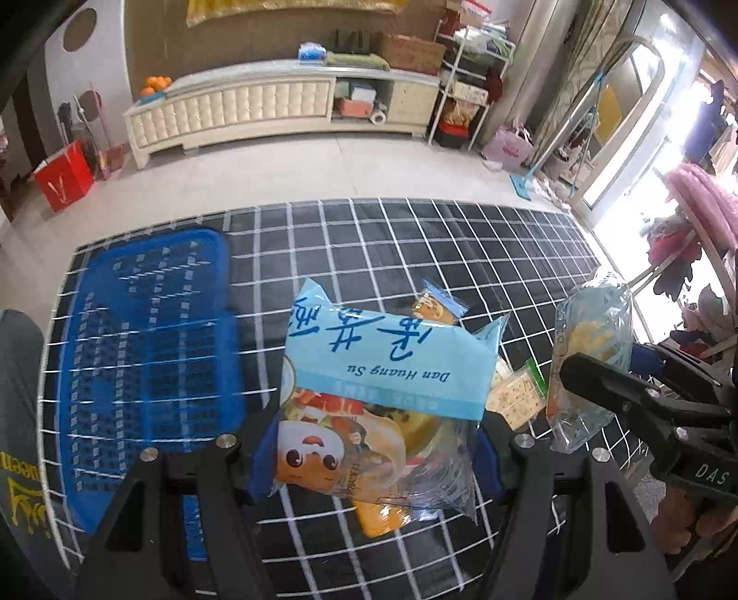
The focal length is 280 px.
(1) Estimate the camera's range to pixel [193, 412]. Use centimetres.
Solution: About 24.8 centimetres.
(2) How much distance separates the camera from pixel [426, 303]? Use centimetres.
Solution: Looks like 33.8 centimetres.
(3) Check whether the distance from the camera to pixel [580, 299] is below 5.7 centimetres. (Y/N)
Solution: N.
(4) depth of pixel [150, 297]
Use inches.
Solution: About 11.8 inches.
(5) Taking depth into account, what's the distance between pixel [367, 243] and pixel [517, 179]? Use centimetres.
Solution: Best guess: 160.1 centimetres.
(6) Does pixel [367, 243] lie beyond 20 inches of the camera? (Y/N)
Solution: N.
